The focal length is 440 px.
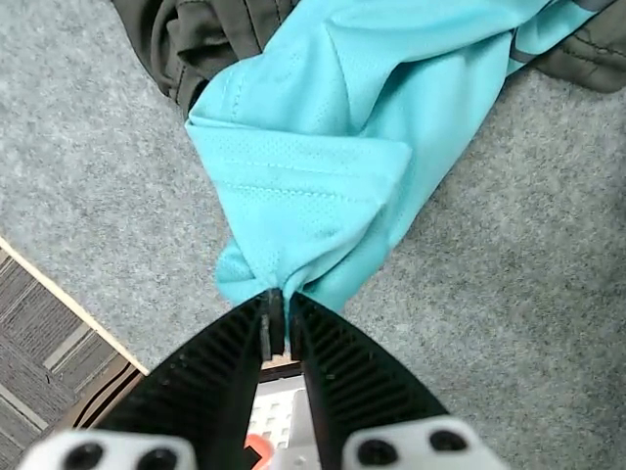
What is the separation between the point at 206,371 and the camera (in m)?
0.097

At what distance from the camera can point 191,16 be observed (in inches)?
7.00

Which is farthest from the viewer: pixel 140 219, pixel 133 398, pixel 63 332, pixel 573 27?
pixel 63 332

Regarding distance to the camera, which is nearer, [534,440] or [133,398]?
[133,398]

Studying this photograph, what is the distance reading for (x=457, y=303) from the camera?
0.774ft

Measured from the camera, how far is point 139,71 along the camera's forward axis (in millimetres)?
215

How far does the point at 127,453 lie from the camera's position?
7.1 centimetres

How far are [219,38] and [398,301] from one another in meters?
0.154

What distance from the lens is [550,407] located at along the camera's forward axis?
24.8 centimetres

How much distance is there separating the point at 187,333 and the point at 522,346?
183 millimetres

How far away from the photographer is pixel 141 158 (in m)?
0.225

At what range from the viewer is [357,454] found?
73mm

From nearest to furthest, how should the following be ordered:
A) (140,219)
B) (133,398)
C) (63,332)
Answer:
(133,398), (140,219), (63,332)

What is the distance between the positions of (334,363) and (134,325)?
0.595 ft

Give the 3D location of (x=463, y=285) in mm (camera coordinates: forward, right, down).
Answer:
(234, 85, 29)

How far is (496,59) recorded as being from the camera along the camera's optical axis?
177 millimetres

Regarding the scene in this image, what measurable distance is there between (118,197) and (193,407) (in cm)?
17.0

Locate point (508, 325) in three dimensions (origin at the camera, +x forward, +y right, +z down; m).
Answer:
(0.238, 0.110, 0.051)

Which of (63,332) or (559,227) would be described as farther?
(63,332)

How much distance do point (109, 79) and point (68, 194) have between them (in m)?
0.062

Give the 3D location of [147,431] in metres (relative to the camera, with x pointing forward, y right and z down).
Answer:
(0.080, -0.028, 0.036)

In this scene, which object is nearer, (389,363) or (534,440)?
(389,363)

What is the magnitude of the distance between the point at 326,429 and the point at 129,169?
18.4 cm
